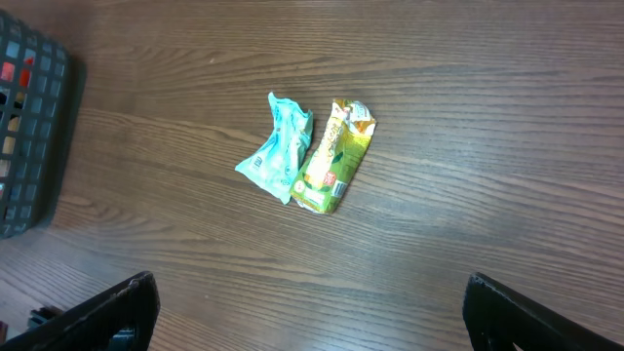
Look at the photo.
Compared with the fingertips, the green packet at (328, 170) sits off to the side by 2.0 centimeters to the right.
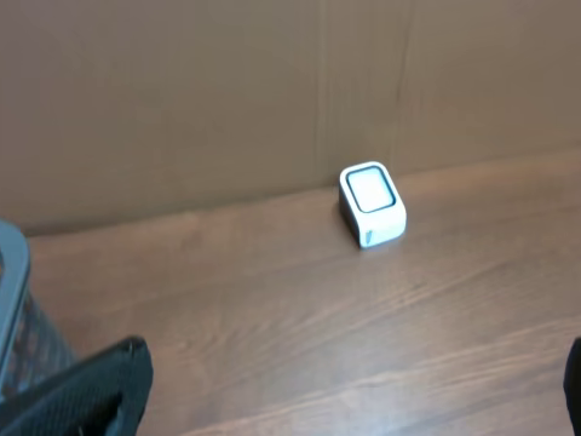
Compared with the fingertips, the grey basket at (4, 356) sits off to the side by 23.6 centimeters to the left.
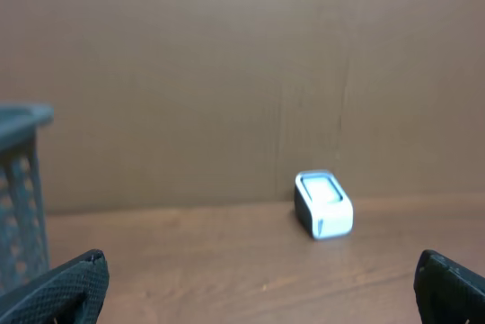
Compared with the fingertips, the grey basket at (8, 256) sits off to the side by 22.0 centimeters to the left.
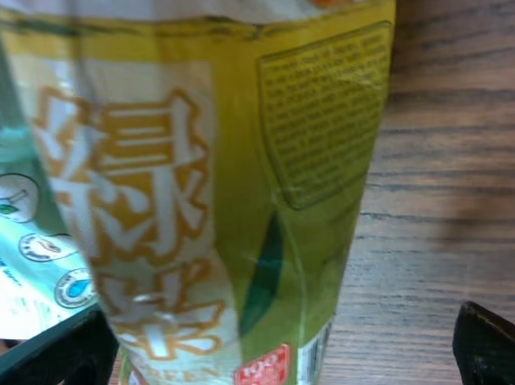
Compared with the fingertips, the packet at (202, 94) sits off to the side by 1.0 centimeters to the left.
